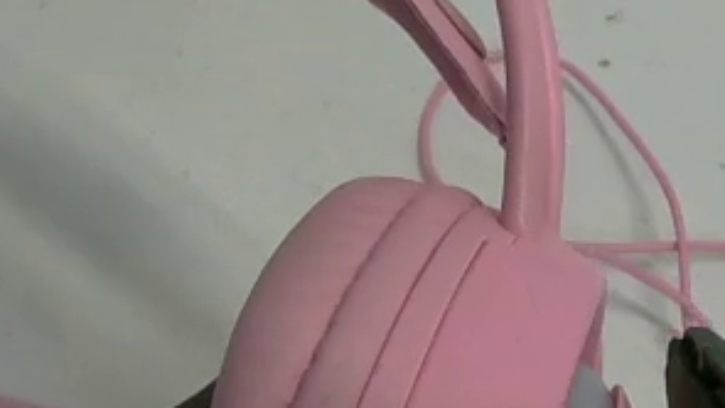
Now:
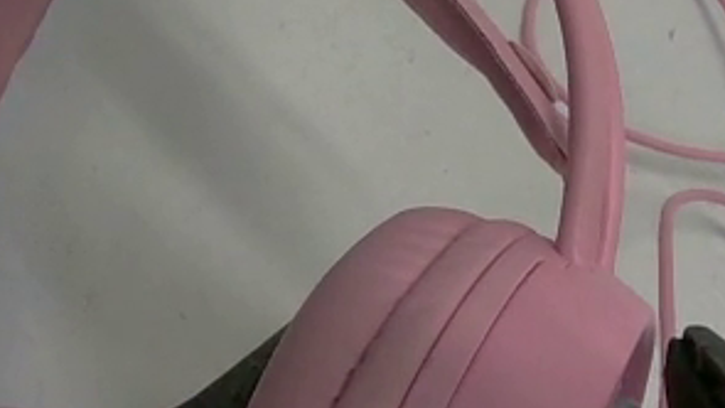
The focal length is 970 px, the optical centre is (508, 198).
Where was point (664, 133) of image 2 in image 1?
[565, 232]
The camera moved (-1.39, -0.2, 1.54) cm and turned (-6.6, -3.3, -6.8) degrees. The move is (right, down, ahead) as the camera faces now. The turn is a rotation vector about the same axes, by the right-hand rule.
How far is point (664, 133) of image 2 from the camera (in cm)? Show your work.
Same point in image 1: (565, 232)
Lens distortion: small
Corrected for the turn = (565, 232) rotated by (6.6, 3.3, 6.8) degrees = (624, 130)
Disparity in x = 624 − 664 = -40 px
Pixels from centre = 624 − 508 = 116 px
Depth = (focal length × move right − pixels from centre × move ahead) / disparity = (970 × (-1.39) − 116 × 1.54) / (-40) = (-1348.3 − 178.64) / (-40) = -1526.94 / (-40) = 38.2 cm
